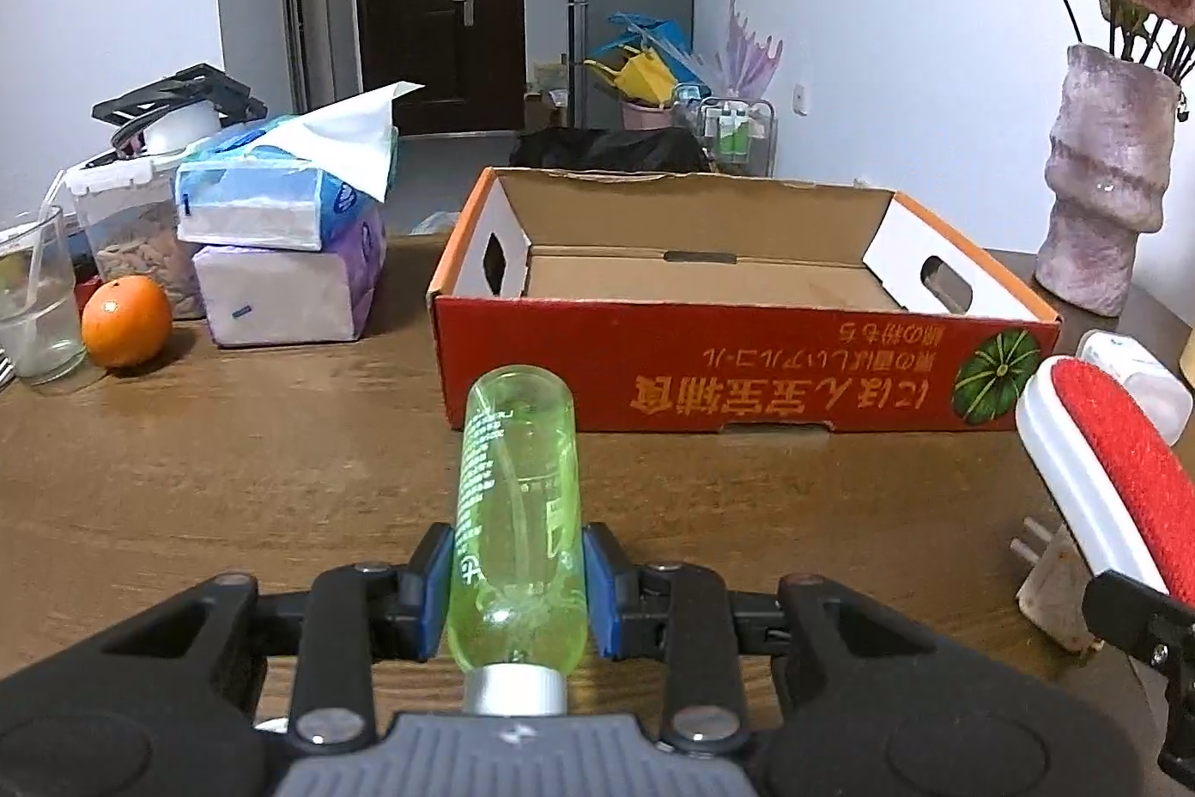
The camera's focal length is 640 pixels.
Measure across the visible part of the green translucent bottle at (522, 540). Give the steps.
Physical span ≈ 2.7 cm
Opposite edges: (456, 540), (580, 540)
Apparent span = 580 - 456 = 124 px
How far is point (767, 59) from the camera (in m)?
1.738
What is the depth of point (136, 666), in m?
0.062
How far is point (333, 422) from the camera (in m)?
0.310
